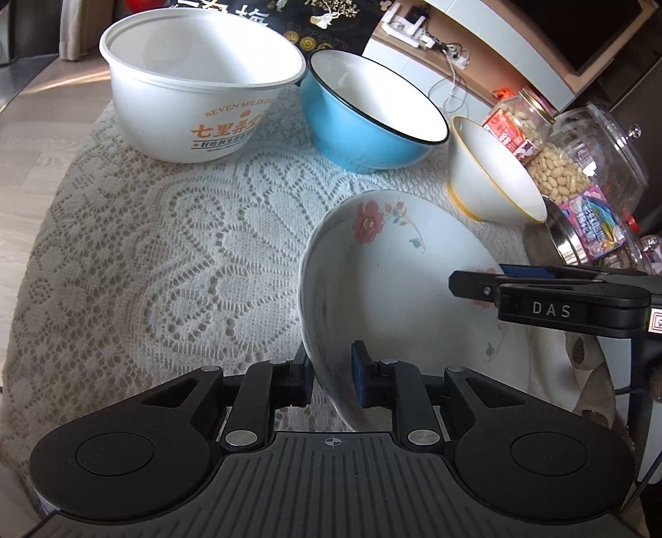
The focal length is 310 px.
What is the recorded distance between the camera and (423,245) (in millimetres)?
219

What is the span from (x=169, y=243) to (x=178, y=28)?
18.8 centimetres

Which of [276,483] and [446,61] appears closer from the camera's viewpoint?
[276,483]

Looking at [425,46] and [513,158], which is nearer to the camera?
[513,158]

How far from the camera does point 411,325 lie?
0.659 feet

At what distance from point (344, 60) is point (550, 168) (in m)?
0.46

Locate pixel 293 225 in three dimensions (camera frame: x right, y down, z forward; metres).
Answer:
(-0.027, -0.032, 0.210)

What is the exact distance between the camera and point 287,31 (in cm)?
24.8

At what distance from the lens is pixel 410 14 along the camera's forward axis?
1.32 metres

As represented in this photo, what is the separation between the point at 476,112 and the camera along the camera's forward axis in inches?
64.65

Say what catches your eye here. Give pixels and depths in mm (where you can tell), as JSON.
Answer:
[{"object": "clear snack jar", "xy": [596, 166]}, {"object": "white floral plate", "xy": [393, 273], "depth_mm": 210}, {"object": "lace cloth", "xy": [186, 248]}]

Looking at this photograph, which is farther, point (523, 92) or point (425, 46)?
point (425, 46)

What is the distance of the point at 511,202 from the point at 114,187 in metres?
0.32

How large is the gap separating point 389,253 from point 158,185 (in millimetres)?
164

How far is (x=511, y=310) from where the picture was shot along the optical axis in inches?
5.51

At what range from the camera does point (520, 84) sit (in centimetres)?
166.0

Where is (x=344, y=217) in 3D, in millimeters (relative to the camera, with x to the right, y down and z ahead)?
(7, -33, 182)

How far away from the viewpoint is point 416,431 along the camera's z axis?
0.205ft
